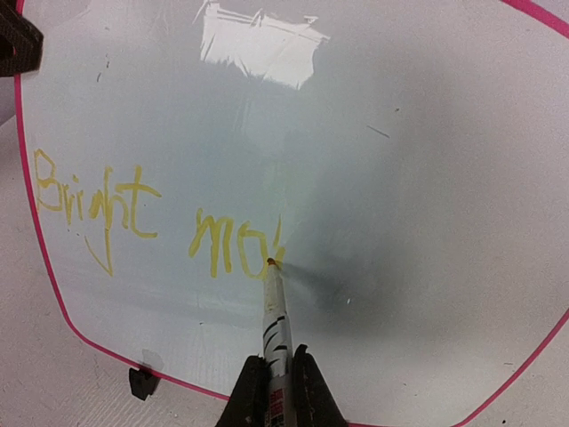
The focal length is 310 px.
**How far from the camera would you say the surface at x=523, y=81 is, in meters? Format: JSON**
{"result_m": 0.085}

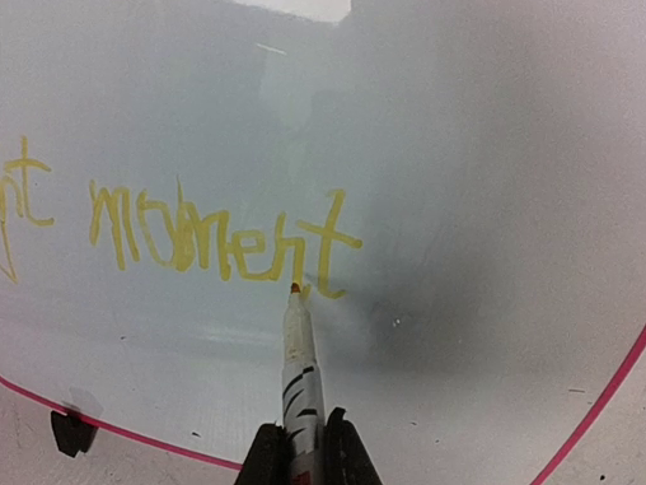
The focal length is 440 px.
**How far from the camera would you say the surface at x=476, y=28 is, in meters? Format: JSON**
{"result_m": 0.111}

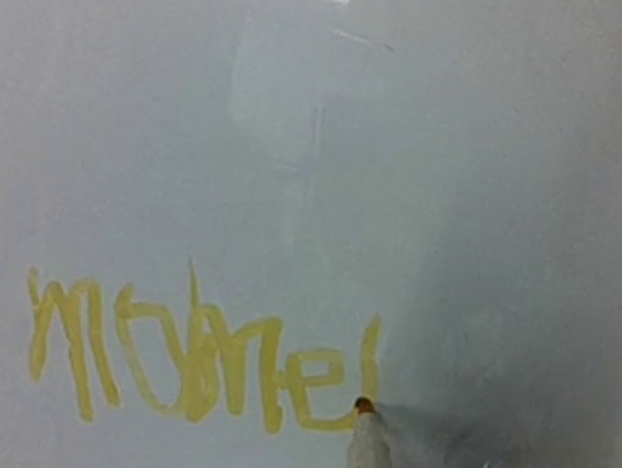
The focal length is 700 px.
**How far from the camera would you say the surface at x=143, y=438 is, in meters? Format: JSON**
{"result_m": 0.157}

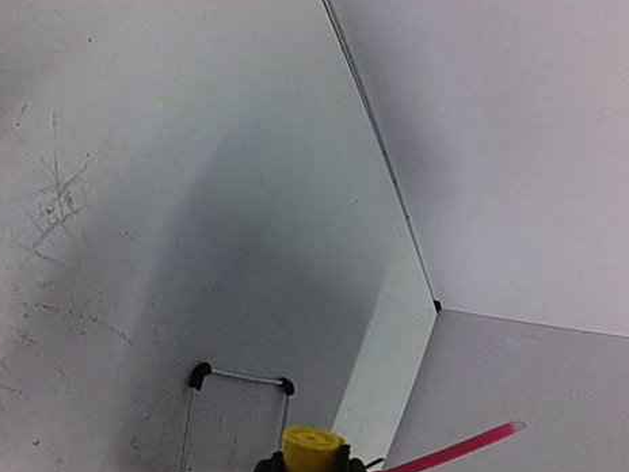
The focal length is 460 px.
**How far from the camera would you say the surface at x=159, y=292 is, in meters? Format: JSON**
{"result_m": 0.328}

